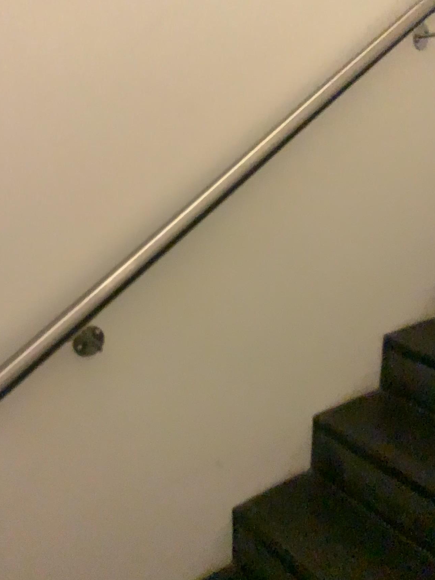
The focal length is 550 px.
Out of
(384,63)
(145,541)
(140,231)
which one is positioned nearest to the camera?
(140,231)

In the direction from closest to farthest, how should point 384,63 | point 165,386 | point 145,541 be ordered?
point 165,386
point 145,541
point 384,63

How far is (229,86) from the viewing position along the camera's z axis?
1.06 meters

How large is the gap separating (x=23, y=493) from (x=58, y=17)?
82cm

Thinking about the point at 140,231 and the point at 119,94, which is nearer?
the point at 119,94

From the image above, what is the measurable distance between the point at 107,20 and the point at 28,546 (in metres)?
0.96

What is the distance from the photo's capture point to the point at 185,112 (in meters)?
1.02

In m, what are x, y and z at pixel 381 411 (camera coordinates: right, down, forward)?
(0.45, 0.33, 1.50)

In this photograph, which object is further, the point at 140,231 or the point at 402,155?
the point at 402,155

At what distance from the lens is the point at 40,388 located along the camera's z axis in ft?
3.26

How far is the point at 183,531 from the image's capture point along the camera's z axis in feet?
4.30

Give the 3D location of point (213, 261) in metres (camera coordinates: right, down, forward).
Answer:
(-0.01, -0.06, 1.15)

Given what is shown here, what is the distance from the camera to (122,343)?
1.07m

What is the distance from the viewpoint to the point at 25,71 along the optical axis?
2.75ft

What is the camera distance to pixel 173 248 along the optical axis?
108 centimetres

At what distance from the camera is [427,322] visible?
1675 millimetres

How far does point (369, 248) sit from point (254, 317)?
42cm

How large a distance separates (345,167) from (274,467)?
79cm

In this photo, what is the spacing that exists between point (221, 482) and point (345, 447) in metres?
0.33

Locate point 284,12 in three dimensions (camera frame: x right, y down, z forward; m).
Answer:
(0.13, -0.55, 1.09)

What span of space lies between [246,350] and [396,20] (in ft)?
2.67

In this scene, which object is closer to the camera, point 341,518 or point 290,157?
point 290,157

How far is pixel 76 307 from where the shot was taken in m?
0.93
